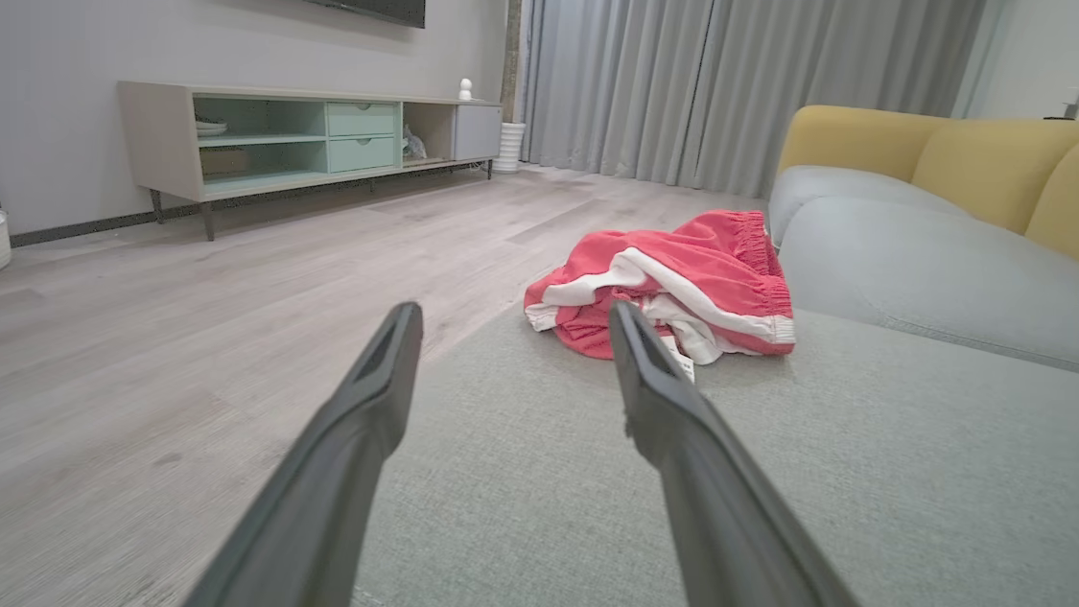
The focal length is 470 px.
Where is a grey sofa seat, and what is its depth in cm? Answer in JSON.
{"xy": [913, 269], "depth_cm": 73.5}
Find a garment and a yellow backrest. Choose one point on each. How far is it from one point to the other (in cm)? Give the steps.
Garment: at (700, 274), depth ~ 37.2 cm
Yellow backrest: at (990, 159), depth ~ 157.2 cm
Offset across the image ~ 158.3 cm
Depth offset = 157.2 - 37.2 = 120.0 cm
Total distance = sqrt(offset across the image**2 + depth offset**2) = sqrt(158.3**2 + 120.0**2) = 198.6 cm
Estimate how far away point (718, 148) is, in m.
3.526
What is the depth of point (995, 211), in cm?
145.8
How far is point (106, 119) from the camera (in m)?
1.534
